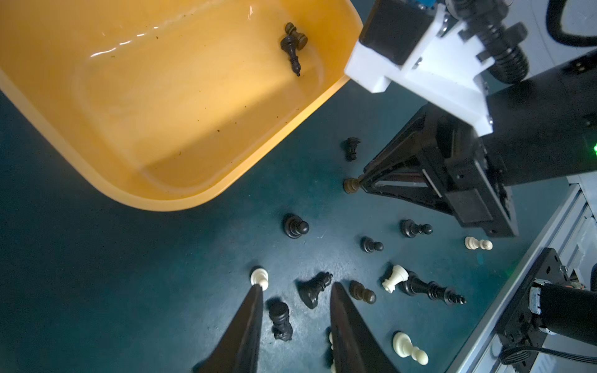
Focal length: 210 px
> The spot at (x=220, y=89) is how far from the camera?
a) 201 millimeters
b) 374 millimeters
a) 201 millimeters
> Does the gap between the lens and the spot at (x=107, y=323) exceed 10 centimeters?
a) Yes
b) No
a) Yes
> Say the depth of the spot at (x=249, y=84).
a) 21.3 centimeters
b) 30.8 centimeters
a) 21.3 centimeters
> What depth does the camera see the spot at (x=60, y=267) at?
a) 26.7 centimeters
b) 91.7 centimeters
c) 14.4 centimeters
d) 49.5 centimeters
c) 14.4 centimeters
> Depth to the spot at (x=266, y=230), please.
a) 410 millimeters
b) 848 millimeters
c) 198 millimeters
c) 198 millimeters
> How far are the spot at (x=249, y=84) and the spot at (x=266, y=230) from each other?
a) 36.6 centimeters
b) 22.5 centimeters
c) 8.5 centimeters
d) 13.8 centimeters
d) 13.8 centimeters
